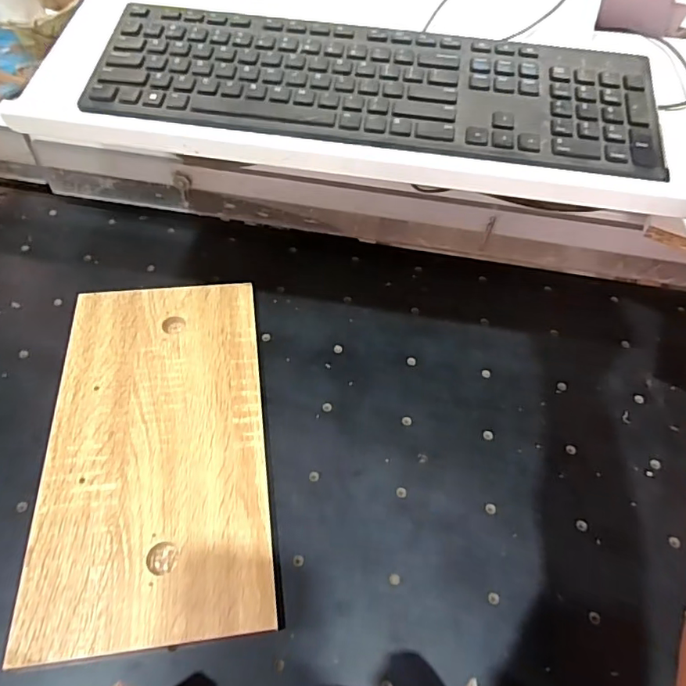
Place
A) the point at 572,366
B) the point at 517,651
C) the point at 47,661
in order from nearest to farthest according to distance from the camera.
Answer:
the point at 47,661, the point at 517,651, the point at 572,366

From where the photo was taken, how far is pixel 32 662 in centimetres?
37.2

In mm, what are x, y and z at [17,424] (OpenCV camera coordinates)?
(-316, 79, 486)

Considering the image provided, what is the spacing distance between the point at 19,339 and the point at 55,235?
0.17m

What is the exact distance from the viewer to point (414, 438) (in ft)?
1.71

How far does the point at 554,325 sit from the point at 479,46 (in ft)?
1.10

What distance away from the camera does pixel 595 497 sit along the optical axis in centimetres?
49.8

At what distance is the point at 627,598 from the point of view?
444 mm

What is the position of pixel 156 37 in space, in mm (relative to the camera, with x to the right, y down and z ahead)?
(-155, -253, 411)

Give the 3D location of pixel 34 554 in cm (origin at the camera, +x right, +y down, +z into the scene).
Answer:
(-25.2, 17.2, 41.1)

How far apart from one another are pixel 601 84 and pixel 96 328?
529mm

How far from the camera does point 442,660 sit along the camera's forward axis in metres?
0.41

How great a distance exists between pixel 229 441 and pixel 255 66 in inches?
12.89

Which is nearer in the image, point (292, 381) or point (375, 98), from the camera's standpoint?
point (375, 98)

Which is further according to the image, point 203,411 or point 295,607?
point 203,411

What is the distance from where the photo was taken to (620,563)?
46.2 centimetres

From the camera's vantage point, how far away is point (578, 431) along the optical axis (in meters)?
0.54

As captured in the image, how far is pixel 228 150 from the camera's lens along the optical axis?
39.0cm

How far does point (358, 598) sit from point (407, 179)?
0.34 metres

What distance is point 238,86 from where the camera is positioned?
0.39m

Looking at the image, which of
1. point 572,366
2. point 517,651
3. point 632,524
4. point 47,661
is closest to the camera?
point 47,661

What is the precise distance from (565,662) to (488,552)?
93 millimetres

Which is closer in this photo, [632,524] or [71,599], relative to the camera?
[71,599]
